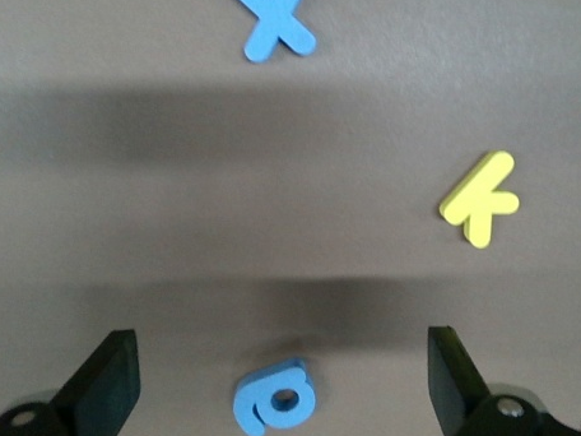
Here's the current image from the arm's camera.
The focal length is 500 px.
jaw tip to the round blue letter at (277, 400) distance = 51 millimeters
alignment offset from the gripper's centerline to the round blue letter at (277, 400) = left: 5 millimeters, down: 42 millimeters
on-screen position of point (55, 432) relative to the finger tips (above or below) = below
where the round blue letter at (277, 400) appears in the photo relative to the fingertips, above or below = below
